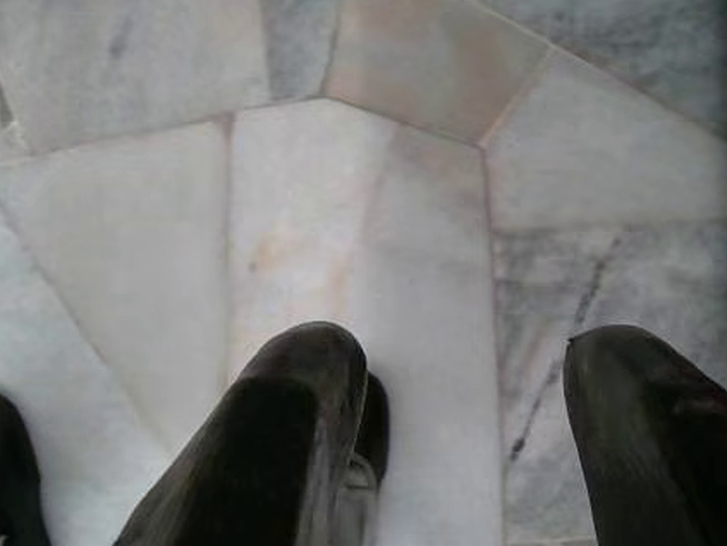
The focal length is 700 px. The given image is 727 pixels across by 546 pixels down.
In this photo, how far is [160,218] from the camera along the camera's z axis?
26.21 inches

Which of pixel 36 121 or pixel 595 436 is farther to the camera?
pixel 36 121

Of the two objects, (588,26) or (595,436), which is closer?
(595,436)

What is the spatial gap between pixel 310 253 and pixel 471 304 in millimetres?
158

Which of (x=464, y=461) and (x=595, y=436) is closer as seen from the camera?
(x=595, y=436)

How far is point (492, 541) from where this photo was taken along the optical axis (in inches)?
24.58

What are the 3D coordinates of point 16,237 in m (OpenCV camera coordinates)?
(-0.326, -0.032, 0.675)

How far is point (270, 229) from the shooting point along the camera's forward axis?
65.7 cm

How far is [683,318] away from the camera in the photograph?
62.4cm

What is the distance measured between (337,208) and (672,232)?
0.312m

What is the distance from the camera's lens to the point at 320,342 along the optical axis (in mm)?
91

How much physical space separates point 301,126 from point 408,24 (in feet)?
0.453

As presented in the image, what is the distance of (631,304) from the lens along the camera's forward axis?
2.062 feet

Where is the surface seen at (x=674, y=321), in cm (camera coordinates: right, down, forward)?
(28.9, 4.6, 62.5)

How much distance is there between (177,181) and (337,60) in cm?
18.7

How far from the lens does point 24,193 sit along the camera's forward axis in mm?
677

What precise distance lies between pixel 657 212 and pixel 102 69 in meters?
0.537

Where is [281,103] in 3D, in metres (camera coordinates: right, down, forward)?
(-0.076, -0.158, 0.664)

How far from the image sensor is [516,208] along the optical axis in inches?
25.19

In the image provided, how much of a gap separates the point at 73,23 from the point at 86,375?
1.089ft

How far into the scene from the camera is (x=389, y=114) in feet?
2.152
